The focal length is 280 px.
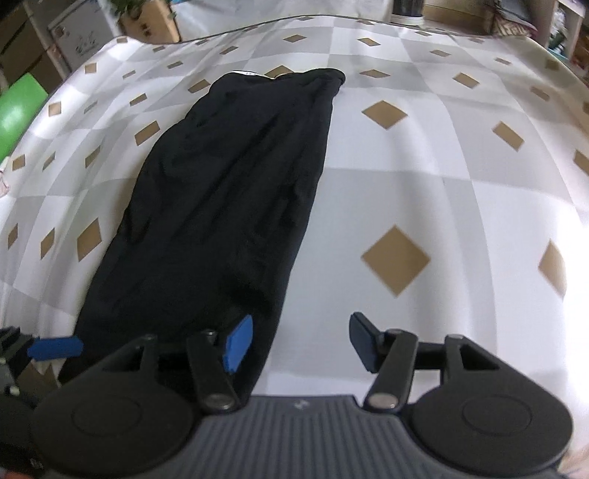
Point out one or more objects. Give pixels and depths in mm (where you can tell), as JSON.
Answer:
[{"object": "garment", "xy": [221, 203], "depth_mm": 248}, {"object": "white appliance", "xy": [79, 36]}]

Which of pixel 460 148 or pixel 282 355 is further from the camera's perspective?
pixel 460 148

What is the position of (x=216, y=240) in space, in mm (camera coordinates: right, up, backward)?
(-67, 0, -231)

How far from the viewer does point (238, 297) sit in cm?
20.2

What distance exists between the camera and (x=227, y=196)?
0.819ft

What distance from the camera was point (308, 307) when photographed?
0.198 m

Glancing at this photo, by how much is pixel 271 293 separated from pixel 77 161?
1.657ft

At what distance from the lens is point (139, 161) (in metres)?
0.324

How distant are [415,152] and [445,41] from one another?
1.983ft

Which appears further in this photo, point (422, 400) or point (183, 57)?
point (183, 57)

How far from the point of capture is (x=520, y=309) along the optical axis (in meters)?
0.165

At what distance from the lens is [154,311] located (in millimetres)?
207

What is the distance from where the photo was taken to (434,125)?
0.276 m

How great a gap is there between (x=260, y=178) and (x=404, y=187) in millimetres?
132

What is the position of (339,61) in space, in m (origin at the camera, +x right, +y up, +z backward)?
(0.082, 0.344, -0.449)

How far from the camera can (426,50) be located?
481 millimetres

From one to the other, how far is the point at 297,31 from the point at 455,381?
2.452ft

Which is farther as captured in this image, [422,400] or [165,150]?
[165,150]
